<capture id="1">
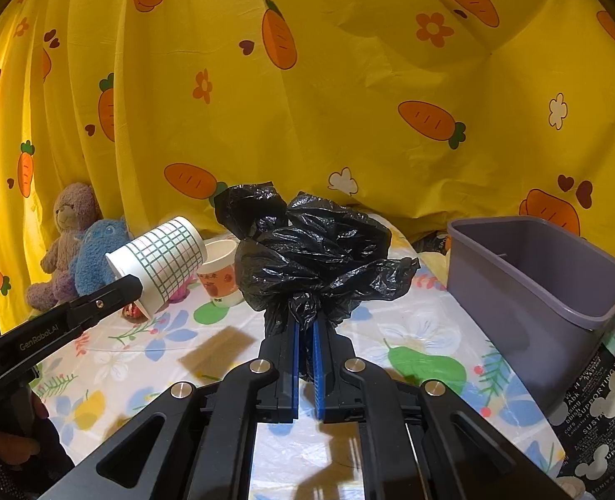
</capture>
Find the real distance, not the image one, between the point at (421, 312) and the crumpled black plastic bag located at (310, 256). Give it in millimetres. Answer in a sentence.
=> The Euclidean distance from the point at (421, 312) to the crumpled black plastic bag located at (310, 256) measures 213 millimetres.
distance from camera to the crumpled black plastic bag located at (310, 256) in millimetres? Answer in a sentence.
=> The depth of the crumpled black plastic bag located at (310, 256) is 114 millimetres.
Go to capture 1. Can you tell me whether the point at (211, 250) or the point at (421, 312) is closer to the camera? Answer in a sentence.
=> Of the point at (211, 250) and the point at (421, 312), nearest the camera position is the point at (421, 312).
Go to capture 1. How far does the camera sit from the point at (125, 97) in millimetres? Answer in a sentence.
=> The camera depth at the point at (125, 97) is 355 millimetres.
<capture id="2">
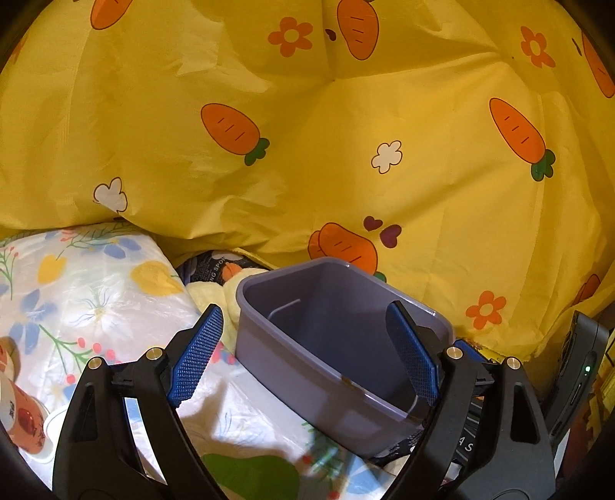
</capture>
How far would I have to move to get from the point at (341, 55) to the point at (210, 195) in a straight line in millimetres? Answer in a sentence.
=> As the crow flies, the point at (341, 55) to the point at (210, 195) is 396 millimetres.
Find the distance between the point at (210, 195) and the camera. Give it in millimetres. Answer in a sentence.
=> The point at (210, 195) is at a depth of 436 millimetres.
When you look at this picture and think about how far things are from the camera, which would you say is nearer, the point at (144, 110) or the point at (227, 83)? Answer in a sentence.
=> In this photo, of the point at (144, 110) and the point at (227, 83), the one closer to the camera is the point at (144, 110).
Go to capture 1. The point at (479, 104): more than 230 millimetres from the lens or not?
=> yes
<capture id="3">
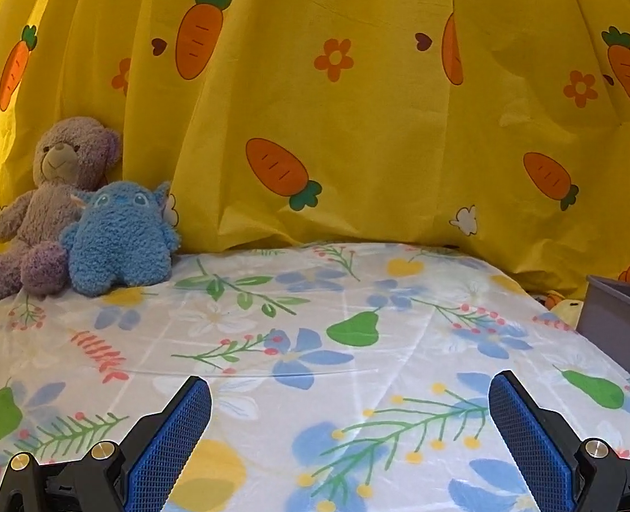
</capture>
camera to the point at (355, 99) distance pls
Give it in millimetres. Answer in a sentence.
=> Relative to the camera, the point at (355, 99) sits at a depth of 540 millimetres.
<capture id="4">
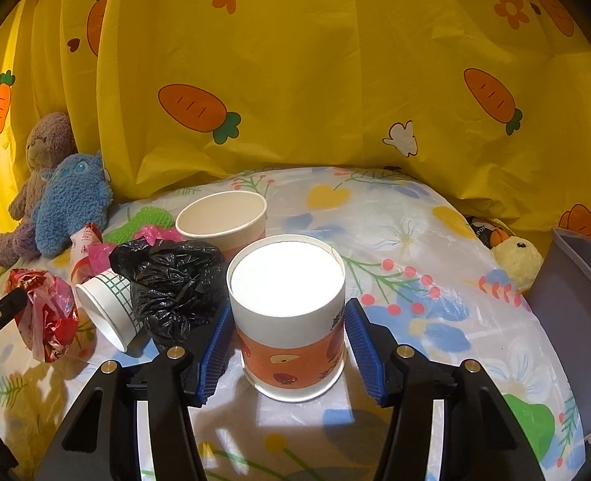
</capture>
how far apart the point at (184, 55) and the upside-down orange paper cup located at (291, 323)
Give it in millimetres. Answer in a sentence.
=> Measured point to point, the point at (184, 55) and the upside-down orange paper cup located at (291, 323) are 447 millimetres apart.
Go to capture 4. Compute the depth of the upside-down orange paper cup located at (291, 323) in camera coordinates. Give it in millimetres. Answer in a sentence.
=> The z-distance from the camera to the upside-down orange paper cup located at (291, 323) is 86 millimetres.
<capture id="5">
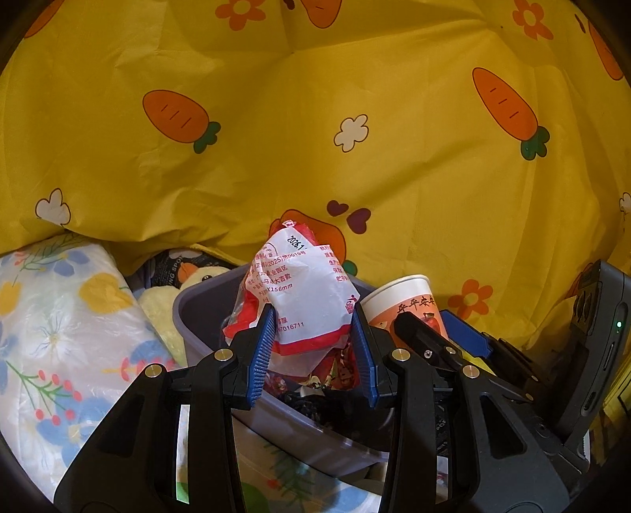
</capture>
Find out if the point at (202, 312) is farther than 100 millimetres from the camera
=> yes
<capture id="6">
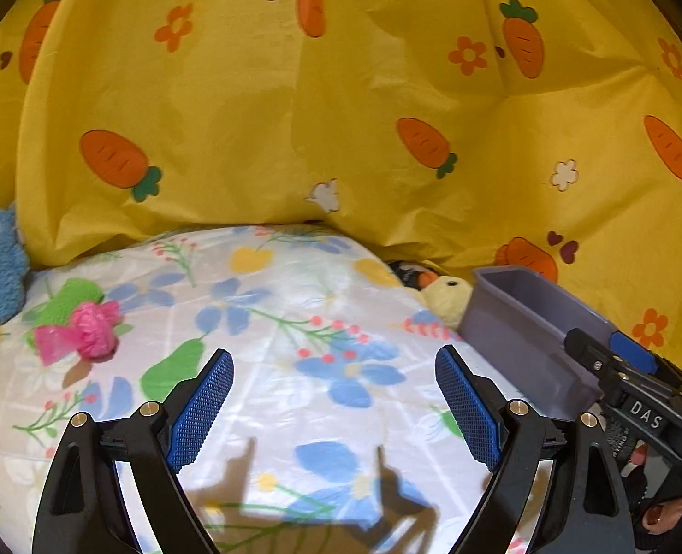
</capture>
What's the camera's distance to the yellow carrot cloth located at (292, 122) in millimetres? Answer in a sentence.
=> From the viewpoint of this photo, the yellow carrot cloth located at (292, 122) is 318 millimetres away.
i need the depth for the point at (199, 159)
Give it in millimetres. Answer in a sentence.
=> From where the picture was taken, the point at (199, 159) is about 345 millimetres away.
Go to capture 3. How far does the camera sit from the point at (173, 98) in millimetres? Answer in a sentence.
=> The point at (173, 98) appears at a camera distance of 519 millimetres.
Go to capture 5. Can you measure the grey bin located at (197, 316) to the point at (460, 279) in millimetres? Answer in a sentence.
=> The 3D distance between the grey bin located at (197, 316) and the point at (460, 279) comes to 393 millimetres.
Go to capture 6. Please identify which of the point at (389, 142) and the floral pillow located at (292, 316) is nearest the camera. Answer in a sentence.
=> Between the floral pillow located at (292, 316) and the point at (389, 142), the nearer to the camera turns out to be the floral pillow located at (292, 316).
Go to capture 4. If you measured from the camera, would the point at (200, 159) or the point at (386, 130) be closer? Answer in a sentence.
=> Measured from the camera, the closer of the point at (200, 159) and the point at (386, 130) is the point at (386, 130).
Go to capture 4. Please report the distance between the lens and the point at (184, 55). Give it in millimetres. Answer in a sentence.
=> The point at (184, 55) lies at roughly 290 millimetres from the camera.
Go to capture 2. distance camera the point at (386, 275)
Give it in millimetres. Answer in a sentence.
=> The range from the camera to the point at (386, 275) is 461 millimetres.
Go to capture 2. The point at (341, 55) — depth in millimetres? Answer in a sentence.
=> The distance between the lens and the point at (341, 55) is 355 millimetres.
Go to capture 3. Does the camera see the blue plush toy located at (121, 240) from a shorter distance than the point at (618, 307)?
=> no
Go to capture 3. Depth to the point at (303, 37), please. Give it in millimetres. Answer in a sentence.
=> The camera sees the point at (303, 37) at a depth of 530 millimetres.
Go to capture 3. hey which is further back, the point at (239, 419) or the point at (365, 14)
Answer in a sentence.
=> When the point at (239, 419) and the point at (365, 14) are compared by camera distance, the farther is the point at (365, 14).
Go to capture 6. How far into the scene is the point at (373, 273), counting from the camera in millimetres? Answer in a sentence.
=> The photo places the point at (373, 273) at a depth of 403 millimetres.
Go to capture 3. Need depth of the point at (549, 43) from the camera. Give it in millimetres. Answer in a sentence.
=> The depth of the point at (549, 43) is 465 millimetres.
